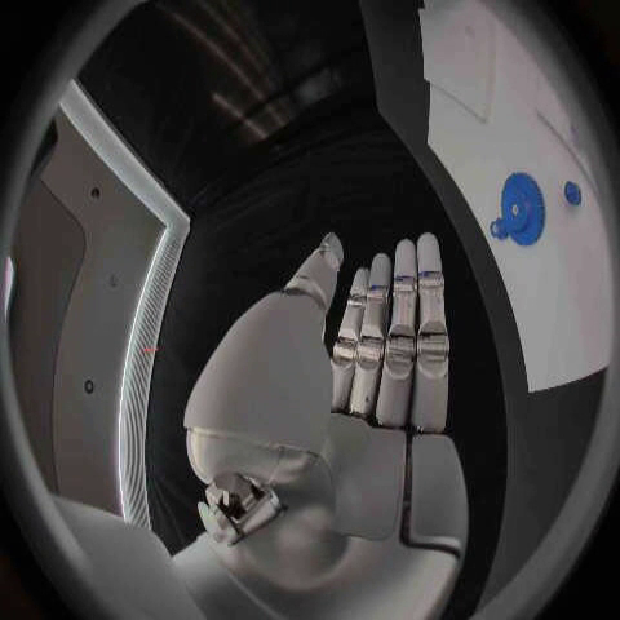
Measured from the camera, the surface at (404,227) is 64.0 cm away.
distance from the surface at (173,173) to the surface at (266,118) is roughly 88.6 cm
In camera coordinates, the surface at (363,212) has a depth of 73.1 cm.
The offset in depth of the surface at (173,173) relative to the surface at (266,118) is 13.9 cm.
In camera coordinates, the surface at (297,242) has a depth of 80.9 cm.
The surface at (268,198) lies at roughly 100.3 cm from the camera.
The surface at (331,175) has a depth from the camera of 87.3 cm.
